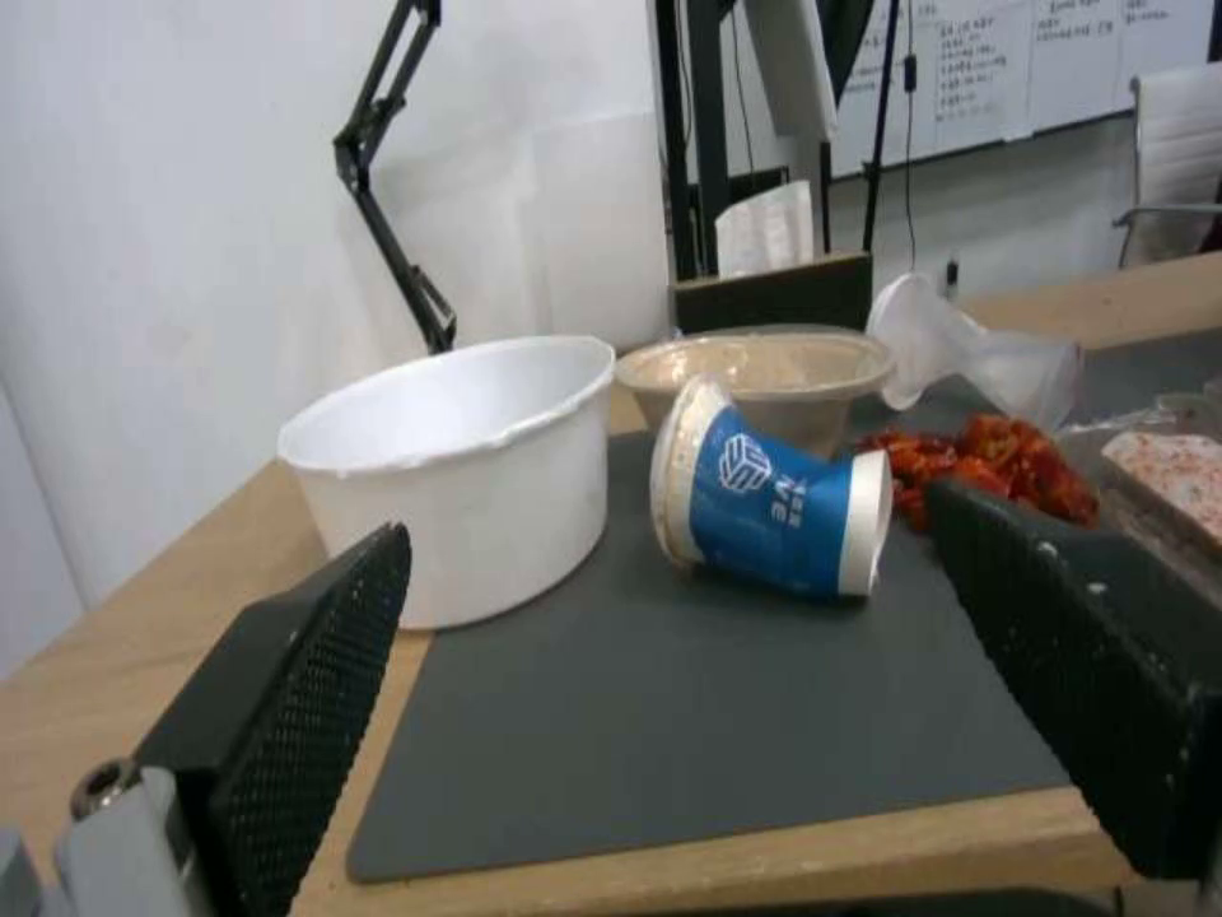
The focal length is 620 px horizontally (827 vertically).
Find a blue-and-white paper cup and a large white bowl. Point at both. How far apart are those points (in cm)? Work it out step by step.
Blue-and-white paper cup: pixel (745, 504), depth ≈ 32.4 cm
Large white bowl: pixel (472, 447), depth ≈ 32.7 cm
Gap in the image plane ≈ 14.4 cm
Depth gap = 32.7 − 32.4 = 0.3 cm
Distance = √(gap in the image plane² + depth gap²) = √(14.4² + 0.3²) = 14.4 cm
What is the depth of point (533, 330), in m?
0.85
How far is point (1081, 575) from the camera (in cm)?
8.3
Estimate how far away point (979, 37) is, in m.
2.32
